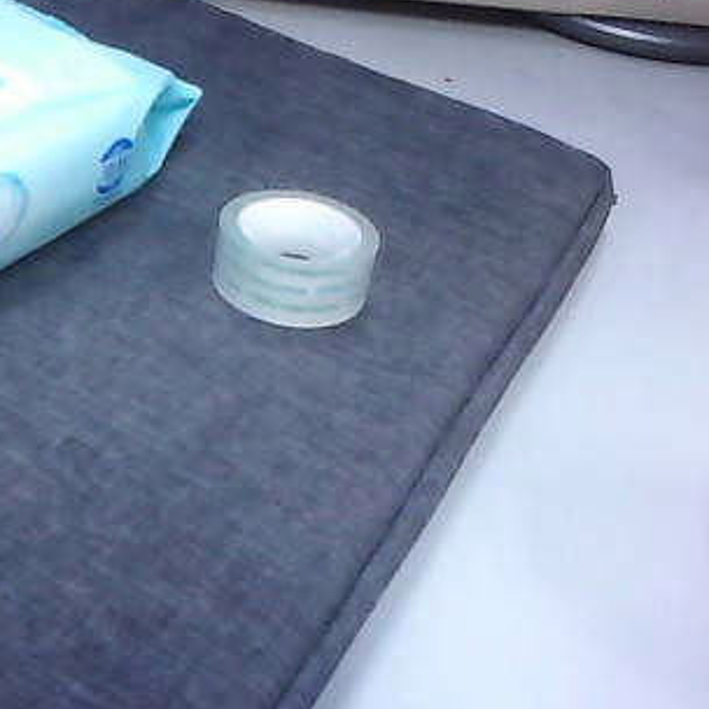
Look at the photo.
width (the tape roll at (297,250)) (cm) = 4.4
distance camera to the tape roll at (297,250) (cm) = 29.6
